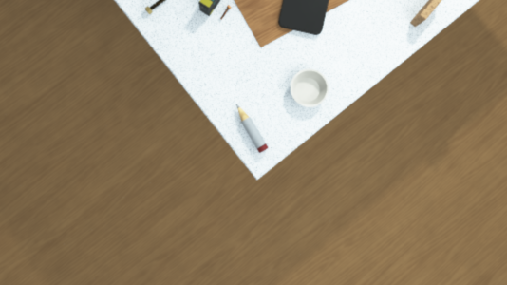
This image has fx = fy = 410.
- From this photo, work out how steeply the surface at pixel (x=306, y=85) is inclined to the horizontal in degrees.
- 0 deg.
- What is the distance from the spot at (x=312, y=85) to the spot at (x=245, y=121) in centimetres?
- 12.7 cm.
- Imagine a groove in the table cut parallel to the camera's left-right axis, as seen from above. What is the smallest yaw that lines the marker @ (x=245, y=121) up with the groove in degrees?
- 59 deg.
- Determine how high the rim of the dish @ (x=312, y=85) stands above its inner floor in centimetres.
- 1.8 cm.
